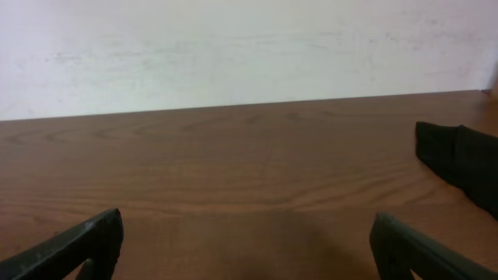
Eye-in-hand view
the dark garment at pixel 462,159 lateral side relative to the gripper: Right
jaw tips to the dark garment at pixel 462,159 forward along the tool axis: 0.248 m
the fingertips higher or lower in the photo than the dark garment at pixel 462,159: Lower
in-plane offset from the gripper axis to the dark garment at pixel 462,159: 0.311 m right and 0.107 m down
